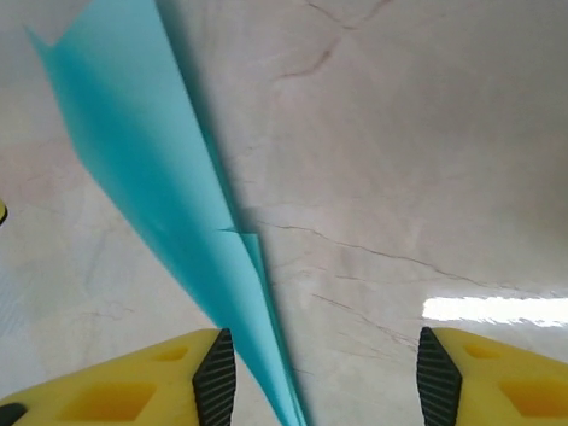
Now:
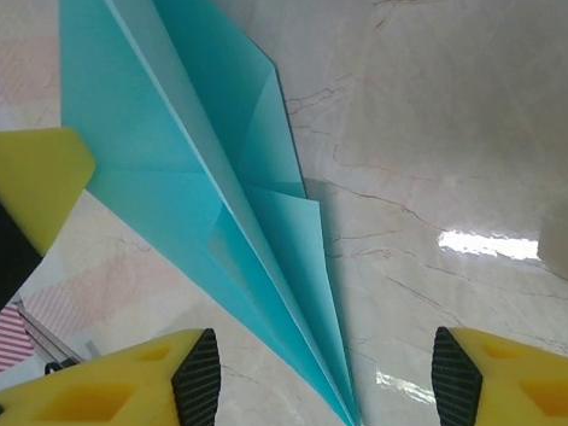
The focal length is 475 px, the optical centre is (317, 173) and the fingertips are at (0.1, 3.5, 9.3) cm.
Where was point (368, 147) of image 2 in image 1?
[282, 188]
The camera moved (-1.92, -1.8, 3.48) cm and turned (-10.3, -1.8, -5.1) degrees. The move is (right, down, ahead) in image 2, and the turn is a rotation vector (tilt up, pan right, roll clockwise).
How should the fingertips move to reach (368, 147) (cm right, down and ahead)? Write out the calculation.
Match in image 1: (282, 188)
Lens distortion: small
Without the rotation = (282, 188) rotated by (10.3, 1.8, 5.1) degrees = (299, 100)
Shift in x = 299 - 368 = -69 px
Pixels from centre = 299 - 317 = -18 px
Depth = (focal length · move right - pixels from centre · move ahead) / shift = (475 · (-1.92) - (-18) · 3.48) / (-69) = (-912 - (-62.64)) / (-69) = -849.36 / (-69) = 12.3 cm
Right of the camera = (x - centre x) · depth / focal length = (368 - 317) · 12.3 / 475 = 1.3 cm
Down from the camera = (y - centre y) · depth / focal length = (147 - 173) · 12.3 / 475 = -0.7 cm
From the fingertips = (right, down, depth) - fingertips = (1.3, -0.7, 12.3) - (0.1, 3.5, 9.3) = (1.2, -4.2, 3.0) cm
Is that point where the fingertips would close? no
